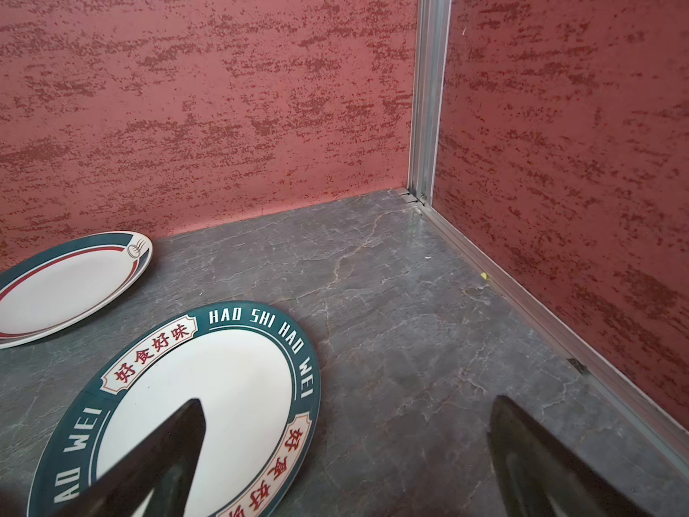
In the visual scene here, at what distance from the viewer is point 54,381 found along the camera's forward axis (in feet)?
0.82

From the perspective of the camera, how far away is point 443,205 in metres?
0.49

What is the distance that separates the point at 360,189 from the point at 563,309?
1.086 ft

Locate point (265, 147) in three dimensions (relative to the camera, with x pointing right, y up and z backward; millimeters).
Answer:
(-117, 155, -427)

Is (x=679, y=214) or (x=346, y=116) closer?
(x=679, y=214)

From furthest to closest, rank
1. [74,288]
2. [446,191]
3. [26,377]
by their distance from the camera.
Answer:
[446,191]
[74,288]
[26,377]

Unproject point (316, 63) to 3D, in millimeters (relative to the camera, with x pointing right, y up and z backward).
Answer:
(-38, 250, -390)

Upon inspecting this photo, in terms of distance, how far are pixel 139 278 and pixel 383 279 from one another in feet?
0.96

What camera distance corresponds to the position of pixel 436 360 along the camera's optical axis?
9.37 inches

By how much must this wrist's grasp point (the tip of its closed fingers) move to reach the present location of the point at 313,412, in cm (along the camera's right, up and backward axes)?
(-1.9, -4.8, -10.0)

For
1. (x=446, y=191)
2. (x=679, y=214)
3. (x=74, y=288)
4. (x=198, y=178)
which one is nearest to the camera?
(x=679, y=214)

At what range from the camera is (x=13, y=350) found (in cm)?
27.9

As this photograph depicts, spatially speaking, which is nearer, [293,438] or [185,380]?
[293,438]

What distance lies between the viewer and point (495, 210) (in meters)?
0.38

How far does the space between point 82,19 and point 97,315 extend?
29.7cm

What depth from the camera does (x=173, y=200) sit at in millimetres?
429

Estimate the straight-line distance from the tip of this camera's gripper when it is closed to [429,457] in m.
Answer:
0.13

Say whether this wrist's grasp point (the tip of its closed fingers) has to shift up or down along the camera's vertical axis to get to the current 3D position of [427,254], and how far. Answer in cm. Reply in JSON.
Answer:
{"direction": "up", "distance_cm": 5.3}

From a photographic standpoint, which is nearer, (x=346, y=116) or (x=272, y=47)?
(x=272, y=47)

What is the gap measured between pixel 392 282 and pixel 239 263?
0.620ft

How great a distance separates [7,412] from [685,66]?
0.55 m

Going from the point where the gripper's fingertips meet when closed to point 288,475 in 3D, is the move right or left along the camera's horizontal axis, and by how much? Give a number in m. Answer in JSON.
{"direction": "left", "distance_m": 0.030}

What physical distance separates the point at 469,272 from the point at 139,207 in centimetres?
45.6

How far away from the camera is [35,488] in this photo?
174 mm

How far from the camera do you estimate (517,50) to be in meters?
0.30

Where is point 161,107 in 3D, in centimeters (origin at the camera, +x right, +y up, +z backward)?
(-23.4, 18.1, -36.3)

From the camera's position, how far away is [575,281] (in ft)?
0.96
